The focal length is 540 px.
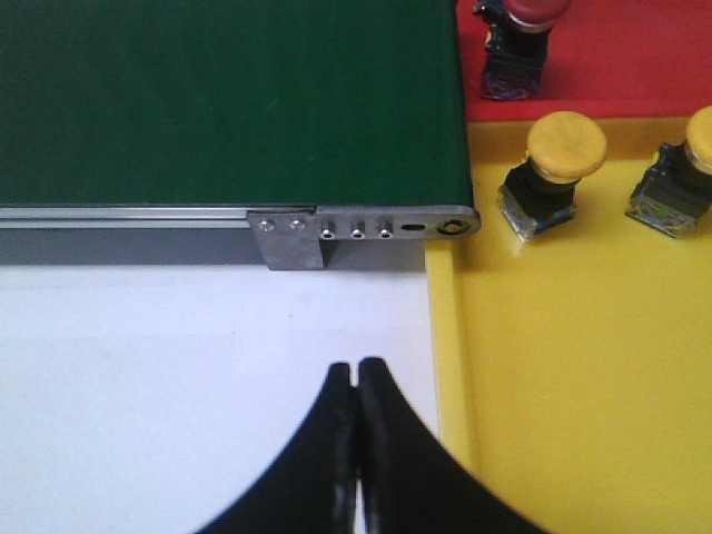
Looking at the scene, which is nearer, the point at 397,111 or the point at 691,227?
the point at 397,111

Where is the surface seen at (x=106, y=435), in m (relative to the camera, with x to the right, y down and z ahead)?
(-0.135, 0.096, 0.291)

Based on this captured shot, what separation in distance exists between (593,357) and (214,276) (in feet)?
0.727

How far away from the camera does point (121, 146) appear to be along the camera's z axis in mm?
284

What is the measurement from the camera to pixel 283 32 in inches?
12.37

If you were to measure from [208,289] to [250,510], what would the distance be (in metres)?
0.273

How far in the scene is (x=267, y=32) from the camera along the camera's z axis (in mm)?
314

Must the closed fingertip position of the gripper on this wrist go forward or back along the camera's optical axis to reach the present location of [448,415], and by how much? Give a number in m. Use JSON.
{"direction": "forward", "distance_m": 0.144}

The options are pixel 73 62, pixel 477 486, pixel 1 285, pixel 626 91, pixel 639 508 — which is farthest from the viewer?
pixel 626 91

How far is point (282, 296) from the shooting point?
12.74 inches

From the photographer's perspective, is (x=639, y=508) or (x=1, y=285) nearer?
(x=639, y=508)

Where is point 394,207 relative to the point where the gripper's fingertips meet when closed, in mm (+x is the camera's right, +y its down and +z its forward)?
(16, -55, 145)

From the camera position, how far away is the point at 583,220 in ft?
1.095

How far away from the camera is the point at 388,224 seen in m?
0.268

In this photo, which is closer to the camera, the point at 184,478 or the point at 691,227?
the point at 184,478

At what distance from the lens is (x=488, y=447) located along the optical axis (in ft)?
0.914

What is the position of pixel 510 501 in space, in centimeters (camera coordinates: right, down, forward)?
(7.3, 12.0, 26.8)

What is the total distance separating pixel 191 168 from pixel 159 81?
2.46 inches

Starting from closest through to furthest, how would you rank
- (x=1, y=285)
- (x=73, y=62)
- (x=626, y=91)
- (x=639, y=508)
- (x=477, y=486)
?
(x=477, y=486), (x=639, y=508), (x=73, y=62), (x=1, y=285), (x=626, y=91)

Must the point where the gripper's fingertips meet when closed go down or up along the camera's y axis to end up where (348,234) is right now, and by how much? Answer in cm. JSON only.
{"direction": "up", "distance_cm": 4.2}

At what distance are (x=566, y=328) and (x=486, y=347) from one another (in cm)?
4.6

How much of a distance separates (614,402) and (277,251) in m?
0.196

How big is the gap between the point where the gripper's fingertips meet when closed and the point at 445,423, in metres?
0.156

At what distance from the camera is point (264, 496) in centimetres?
6.8

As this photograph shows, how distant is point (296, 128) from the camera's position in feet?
0.938

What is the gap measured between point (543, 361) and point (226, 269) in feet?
0.626

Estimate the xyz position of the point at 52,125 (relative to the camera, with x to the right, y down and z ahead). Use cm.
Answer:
(-16.3, -6.9, 29.1)
